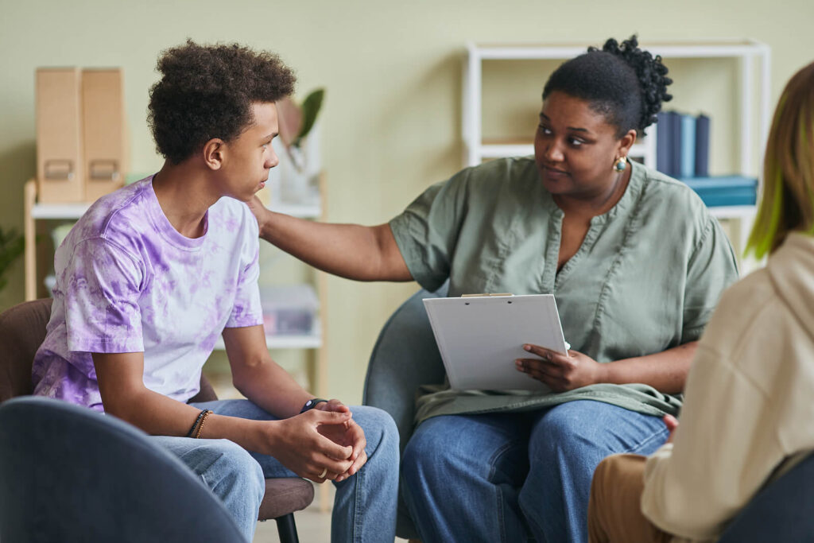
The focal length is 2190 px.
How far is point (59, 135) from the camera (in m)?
5.037
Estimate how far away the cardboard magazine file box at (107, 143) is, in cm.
506.1
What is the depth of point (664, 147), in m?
5.261
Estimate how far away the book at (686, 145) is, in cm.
526.6
